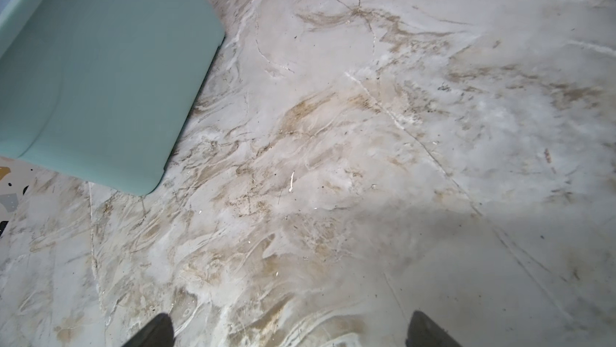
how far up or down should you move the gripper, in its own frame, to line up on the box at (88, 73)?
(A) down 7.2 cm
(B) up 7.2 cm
B

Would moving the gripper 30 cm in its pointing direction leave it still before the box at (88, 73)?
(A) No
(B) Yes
A

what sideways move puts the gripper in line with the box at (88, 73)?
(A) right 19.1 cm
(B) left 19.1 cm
B

